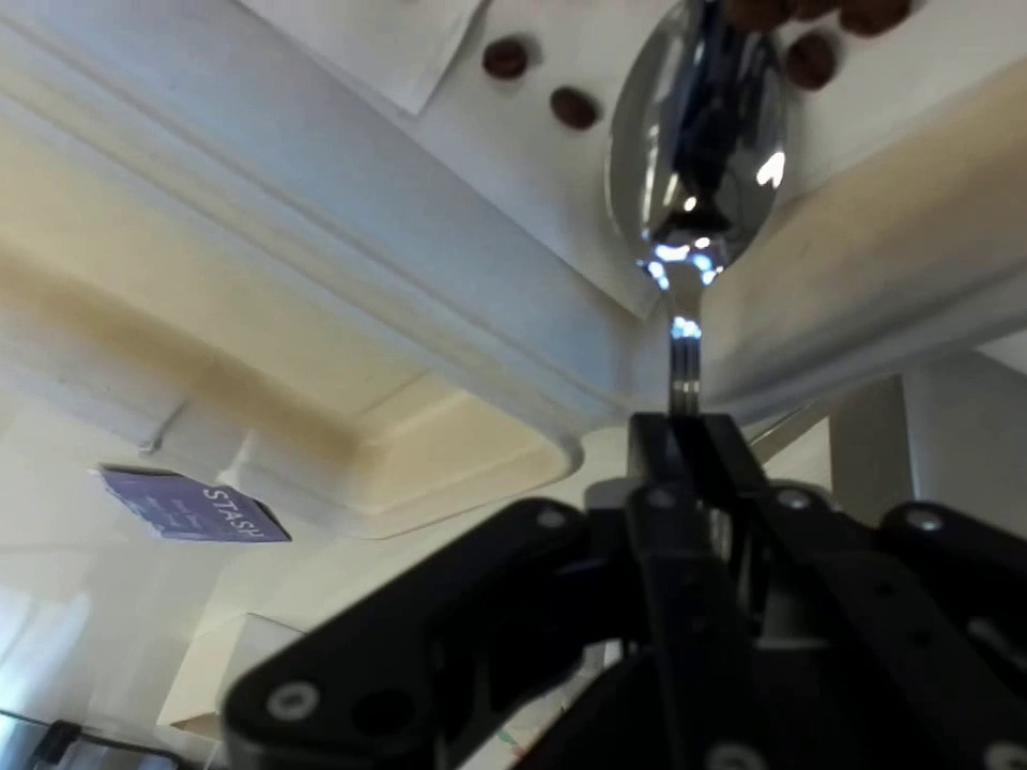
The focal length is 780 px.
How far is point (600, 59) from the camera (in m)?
0.158
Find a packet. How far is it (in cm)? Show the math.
Location: (194, 506)
Edge pixels: (108, 491), (286, 531)
Apparent size = √((286 - 108)² + (531 - 491)²) = 182 px
True size ≈ 9.1 cm
Depth = focal length · true size / apparent size = 780 · 9.1 / 182 = 39.0 cm
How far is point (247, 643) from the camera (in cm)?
53.8
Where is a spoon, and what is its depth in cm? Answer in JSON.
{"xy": [696, 160], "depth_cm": 15.4}
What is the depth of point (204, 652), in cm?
58.9
